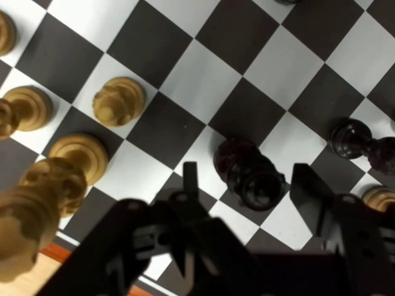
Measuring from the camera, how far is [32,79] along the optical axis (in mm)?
187

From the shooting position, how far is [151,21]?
7.34 inches

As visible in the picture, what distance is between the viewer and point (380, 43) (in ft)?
0.665

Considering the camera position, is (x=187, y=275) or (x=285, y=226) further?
(x=285, y=226)

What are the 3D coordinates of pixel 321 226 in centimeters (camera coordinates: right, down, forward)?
(5.6, 3.6, 13.6)

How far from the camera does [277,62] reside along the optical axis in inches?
7.85

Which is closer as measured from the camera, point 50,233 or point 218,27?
point 50,233

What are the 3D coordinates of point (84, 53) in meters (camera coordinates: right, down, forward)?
(-0.070, -0.059, 0.187)

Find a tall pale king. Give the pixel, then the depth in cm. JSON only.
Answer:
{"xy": [11, 222], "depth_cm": 9.8}

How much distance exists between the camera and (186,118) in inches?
7.99

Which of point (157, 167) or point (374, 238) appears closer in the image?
point (374, 238)

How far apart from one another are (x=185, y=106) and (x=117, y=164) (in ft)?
0.200

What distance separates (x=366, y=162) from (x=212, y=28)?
0.483 feet

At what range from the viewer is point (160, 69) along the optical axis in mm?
194

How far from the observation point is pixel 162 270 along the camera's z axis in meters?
0.233

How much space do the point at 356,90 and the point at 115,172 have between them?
0.576ft

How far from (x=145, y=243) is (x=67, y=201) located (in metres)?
0.051

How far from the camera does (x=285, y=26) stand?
19.4 cm
